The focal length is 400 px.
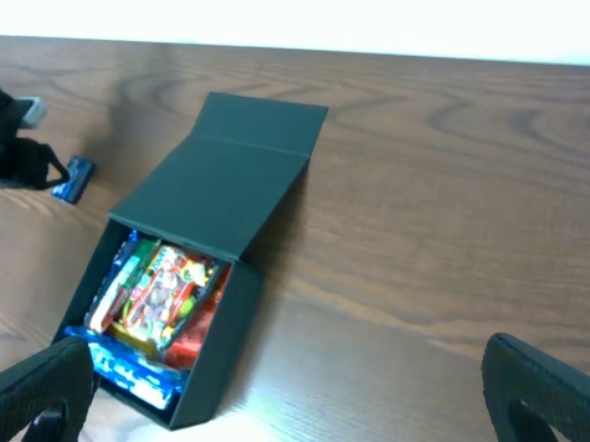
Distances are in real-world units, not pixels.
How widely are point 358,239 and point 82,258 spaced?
413mm

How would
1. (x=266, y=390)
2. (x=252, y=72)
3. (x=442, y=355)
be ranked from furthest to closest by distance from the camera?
(x=252, y=72)
(x=266, y=390)
(x=442, y=355)

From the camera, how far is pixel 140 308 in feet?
1.52

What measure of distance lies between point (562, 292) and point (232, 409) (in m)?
0.36

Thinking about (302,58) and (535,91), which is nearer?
(535,91)

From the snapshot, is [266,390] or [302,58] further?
[302,58]

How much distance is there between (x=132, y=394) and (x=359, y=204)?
0.33 metres

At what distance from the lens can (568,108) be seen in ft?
1.49

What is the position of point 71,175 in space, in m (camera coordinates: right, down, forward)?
(-0.357, -0.072, 0.628)

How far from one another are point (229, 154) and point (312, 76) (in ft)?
0.54

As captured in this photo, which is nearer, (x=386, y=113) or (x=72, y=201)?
(x=386, y=113)

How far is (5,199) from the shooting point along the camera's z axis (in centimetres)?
69.3

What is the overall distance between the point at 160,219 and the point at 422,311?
1.037 feet

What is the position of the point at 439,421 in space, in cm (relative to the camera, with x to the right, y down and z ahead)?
(13.9, 19.4, 39.3)

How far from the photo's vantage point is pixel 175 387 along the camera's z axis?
0.41 metres

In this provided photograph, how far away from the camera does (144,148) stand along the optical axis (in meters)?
0.63

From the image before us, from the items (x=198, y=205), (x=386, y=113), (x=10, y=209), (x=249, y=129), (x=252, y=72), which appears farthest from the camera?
(x=10, y=209)

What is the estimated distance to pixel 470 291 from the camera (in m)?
0.42

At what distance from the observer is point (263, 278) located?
1.623ft

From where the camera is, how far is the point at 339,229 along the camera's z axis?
48.9 centimetres

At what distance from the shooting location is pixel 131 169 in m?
0.62

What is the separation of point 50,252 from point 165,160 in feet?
0.82

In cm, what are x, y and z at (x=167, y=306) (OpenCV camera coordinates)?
(-14.2, 9.4, 44.2)
